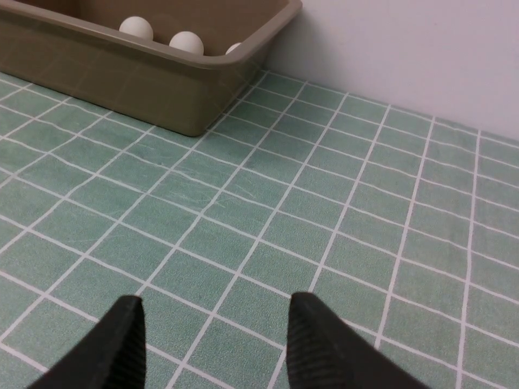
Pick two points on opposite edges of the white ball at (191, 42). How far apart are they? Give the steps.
True span: about 3.5 cm
Opposite edges: (173, 37), (203, 46)
Apparent span = sqrt((203 - 173)^2 + (46 - 37)^2) = 31 px
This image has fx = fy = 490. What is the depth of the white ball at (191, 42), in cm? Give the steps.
Depth = focal length * true span / apparent span = 490 * 3.5 / 31 = 55.3 cm
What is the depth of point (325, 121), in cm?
50.7
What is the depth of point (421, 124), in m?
0.520
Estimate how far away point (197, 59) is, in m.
0.382
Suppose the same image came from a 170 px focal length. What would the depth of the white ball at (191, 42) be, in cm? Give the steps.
Depth = focal length * true span / apparent span = 170 * 3.5 / 31 = 19.2 cm
